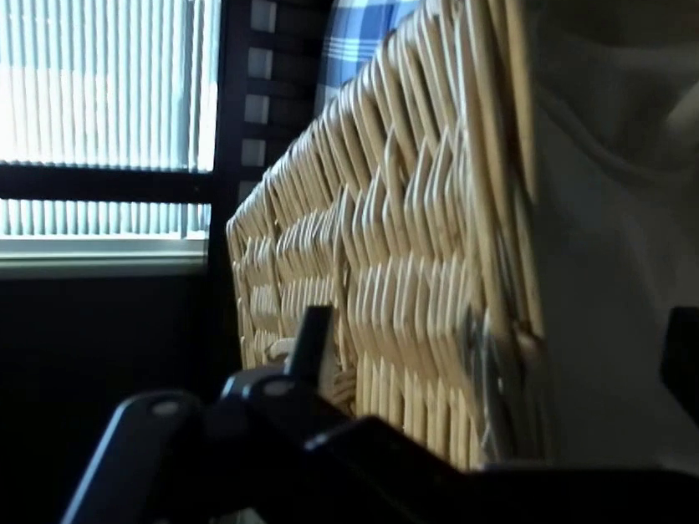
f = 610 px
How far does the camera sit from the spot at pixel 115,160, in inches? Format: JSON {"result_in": 55}
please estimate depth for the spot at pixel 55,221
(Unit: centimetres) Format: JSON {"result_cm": 141}
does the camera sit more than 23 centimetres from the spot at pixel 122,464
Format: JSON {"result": false}
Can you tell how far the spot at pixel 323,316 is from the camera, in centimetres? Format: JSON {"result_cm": 15}
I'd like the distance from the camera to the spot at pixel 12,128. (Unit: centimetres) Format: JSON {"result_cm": 130}
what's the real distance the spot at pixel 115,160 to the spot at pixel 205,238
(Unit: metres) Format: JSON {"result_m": 0.28}
